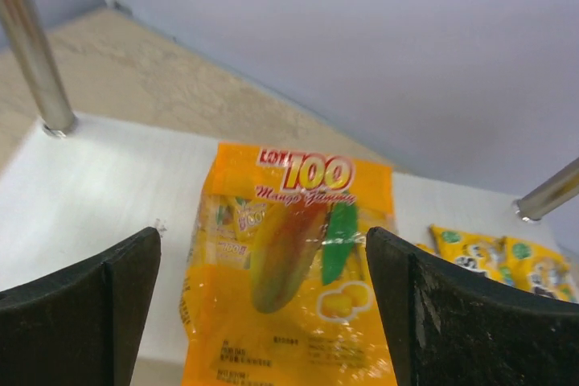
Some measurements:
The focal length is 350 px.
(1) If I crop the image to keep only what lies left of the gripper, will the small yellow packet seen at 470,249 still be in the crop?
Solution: no
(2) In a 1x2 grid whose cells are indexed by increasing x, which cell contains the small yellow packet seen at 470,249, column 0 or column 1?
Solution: column 1
